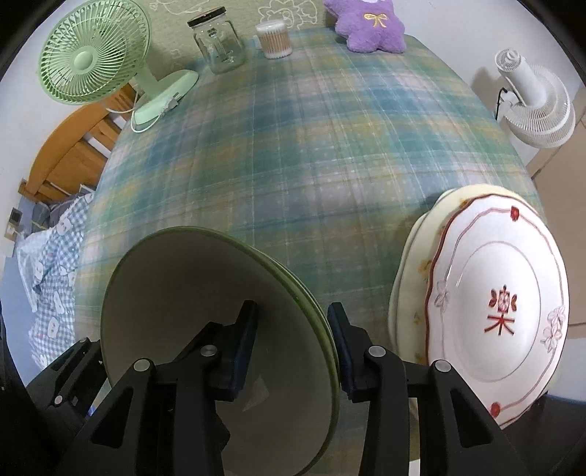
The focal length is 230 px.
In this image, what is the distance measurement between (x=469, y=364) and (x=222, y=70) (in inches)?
21.61

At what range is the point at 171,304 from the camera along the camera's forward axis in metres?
0.119

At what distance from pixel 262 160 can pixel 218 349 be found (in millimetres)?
206

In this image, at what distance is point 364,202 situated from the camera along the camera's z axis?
19.5 centimetres

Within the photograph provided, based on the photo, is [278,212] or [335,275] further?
[278,212]

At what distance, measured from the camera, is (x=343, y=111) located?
0.763 feet

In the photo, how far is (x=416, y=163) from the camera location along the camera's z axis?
195mm

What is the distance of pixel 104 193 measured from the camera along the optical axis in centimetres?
29.3

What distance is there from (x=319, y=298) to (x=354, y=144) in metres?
0.163

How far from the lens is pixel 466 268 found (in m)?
0.131

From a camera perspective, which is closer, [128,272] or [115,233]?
[128,272]

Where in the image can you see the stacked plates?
(505, 293)

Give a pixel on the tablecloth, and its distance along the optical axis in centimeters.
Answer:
(293,165), 22.1 centimeters

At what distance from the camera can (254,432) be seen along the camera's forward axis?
100 millimetres

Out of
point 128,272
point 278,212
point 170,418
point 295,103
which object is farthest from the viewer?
point 295,103

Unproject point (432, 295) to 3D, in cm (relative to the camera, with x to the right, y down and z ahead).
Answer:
(8.3, 2.6, 11.2)

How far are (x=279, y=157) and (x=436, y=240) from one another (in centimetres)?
17.4

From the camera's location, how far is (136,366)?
0.061m

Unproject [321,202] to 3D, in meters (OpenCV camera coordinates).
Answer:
(0.028, -0.045, 0.203)
